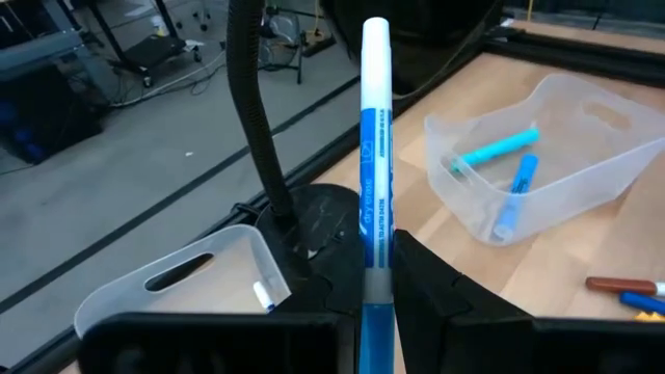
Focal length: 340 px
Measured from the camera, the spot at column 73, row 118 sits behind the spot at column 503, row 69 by 150 cm.
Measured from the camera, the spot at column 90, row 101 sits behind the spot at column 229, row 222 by 193 cm.
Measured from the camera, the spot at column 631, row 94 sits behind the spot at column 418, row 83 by 30 cm.
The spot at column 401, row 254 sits 9 cm from the camera.
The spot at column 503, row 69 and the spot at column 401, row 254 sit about 60 cm from each other.
